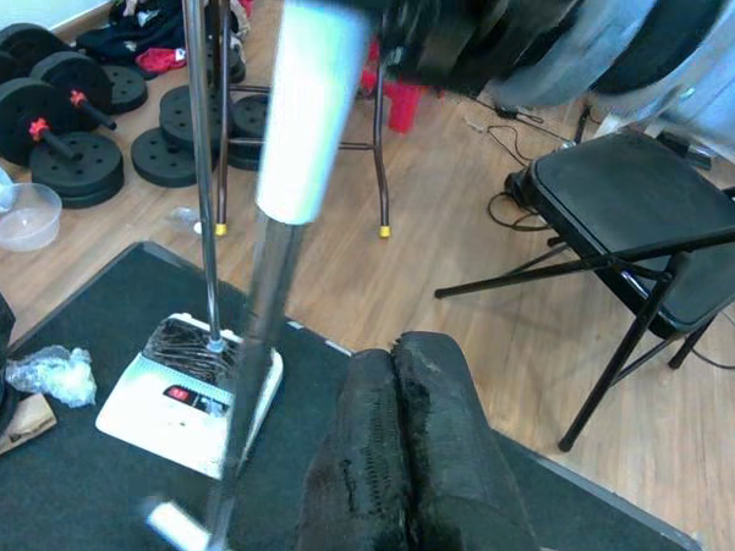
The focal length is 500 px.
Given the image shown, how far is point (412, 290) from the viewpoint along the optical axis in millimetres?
1115

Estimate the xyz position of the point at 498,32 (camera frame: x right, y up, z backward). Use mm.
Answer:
(35, 66, -133)

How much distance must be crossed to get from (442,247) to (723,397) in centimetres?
72.4

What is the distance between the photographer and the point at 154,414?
2.661 ft

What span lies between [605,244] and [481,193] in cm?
57.9

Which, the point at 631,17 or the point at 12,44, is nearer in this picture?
the point at 631,17

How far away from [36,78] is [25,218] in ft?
0.977

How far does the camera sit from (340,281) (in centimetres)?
108.6

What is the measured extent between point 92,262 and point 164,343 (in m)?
0.295

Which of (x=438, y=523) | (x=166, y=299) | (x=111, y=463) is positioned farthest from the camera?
(x=166, y=299)

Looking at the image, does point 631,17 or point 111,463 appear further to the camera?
point 111,463

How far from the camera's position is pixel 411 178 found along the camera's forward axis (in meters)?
1.331

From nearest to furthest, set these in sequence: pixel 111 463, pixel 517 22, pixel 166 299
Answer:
pixel 517 22, pixel 111 463, pixel 166 299

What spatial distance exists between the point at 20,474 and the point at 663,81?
36.46 inches

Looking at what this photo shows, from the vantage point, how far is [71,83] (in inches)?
43.64

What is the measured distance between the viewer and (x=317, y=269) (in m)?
1.095

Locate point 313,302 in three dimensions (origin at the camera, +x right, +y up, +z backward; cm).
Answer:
(-11.2, -5.5, -103.9)

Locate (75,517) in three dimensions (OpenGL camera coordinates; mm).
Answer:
(-429, -356, -722)

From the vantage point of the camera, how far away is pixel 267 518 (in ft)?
2.511

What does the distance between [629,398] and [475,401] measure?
3.820 feet

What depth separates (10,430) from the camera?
0.757m

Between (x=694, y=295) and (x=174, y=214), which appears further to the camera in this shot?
(x=174, y=214)

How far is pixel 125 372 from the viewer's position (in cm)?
83.7
